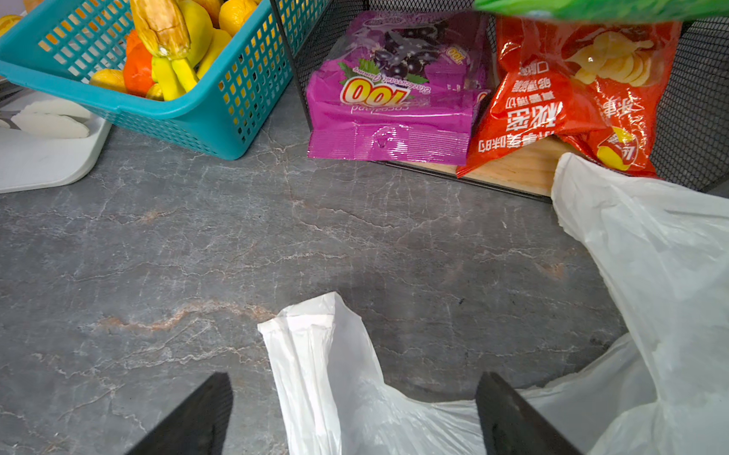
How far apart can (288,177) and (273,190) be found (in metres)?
0.020

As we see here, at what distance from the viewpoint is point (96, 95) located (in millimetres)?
219

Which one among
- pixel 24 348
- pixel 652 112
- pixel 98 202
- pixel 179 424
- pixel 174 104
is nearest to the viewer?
pixel 179 424

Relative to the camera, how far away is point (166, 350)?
9.29 inches

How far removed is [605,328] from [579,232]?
0.071m

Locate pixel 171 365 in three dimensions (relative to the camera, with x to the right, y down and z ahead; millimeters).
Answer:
(-159, 106, 231)

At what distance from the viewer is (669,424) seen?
15.1cm

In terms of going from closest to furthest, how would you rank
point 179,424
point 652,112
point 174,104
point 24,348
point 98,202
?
point 179,424
point 174,104
point 652,112
point 24,348
point 98,202

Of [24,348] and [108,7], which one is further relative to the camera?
[108,7]

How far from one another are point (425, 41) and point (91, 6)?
1.238 ft

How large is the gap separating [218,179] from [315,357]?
218mm

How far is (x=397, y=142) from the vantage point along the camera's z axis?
222mm

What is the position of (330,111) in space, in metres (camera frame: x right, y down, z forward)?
(-0.027, -0.085, 0.224)

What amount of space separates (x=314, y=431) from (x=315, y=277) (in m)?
0.109

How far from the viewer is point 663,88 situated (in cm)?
22.6

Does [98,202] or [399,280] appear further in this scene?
[98,202]

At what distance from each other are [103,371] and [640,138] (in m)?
0.464

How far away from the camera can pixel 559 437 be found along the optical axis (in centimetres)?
6.9

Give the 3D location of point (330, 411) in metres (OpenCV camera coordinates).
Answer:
(-0.021, 0.103, 0.173)

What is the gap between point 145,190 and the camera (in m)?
0.307

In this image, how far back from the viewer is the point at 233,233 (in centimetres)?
27.6

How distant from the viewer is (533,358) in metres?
0.213

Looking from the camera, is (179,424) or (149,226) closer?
(179,424)
